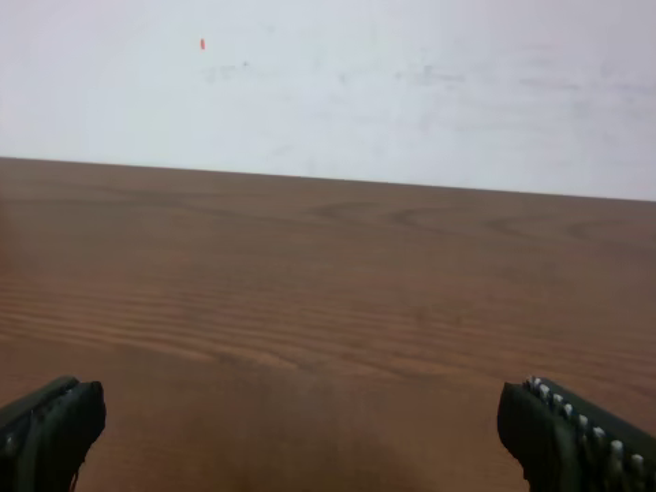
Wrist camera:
please estimate depth for the spot at pixel (308, 21)
Round it.
52 centimetres
How far away from the viewer does the spot at pixel (391, 316) sit? Round it.
38 centimetres
Work out how far the spot at pixel (164, 304) is from the spot at pixel (308, 21). Round it.
37 centimetres
